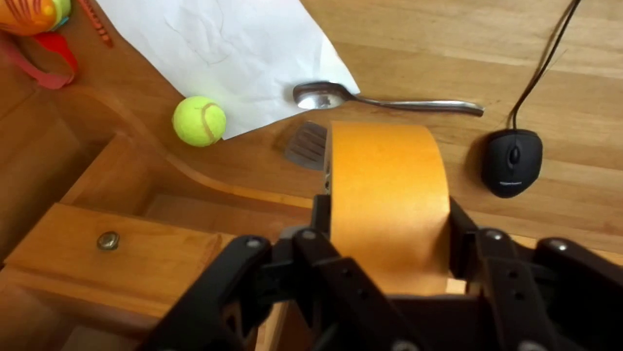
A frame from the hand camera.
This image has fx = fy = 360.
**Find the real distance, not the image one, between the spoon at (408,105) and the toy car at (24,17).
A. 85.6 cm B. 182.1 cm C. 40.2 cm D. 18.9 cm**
C

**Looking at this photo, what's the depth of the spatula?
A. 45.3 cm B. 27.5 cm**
A

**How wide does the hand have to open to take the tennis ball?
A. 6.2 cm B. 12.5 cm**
A

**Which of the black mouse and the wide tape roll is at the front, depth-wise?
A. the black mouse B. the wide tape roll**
B

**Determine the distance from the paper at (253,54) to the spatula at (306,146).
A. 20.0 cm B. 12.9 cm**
B

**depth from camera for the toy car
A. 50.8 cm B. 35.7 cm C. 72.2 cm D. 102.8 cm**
B

